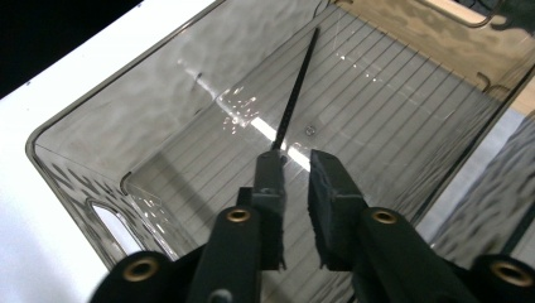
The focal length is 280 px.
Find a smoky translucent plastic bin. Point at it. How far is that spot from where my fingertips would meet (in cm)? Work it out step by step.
Where the fingertips would meet: at (288, 167), depth ≈ 11.2 cm
Smoky translucent plastic bin: at (145, 153), depth ≈ 20.5 cm
Forward = object depth − fingertip depth = 20.5 − 11.2 = 9.3 cm
Right of the fingertips ≈ -10.0 cm
Down from the fingertips ≈ -0.5 cm
Distance = √(forward² + right² + down²) = √(9.3² + (-10.0)² + (-0.5)²) = 13.7 cm
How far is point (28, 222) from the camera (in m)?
0.20
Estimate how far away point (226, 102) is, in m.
0.22
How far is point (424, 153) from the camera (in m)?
0.19
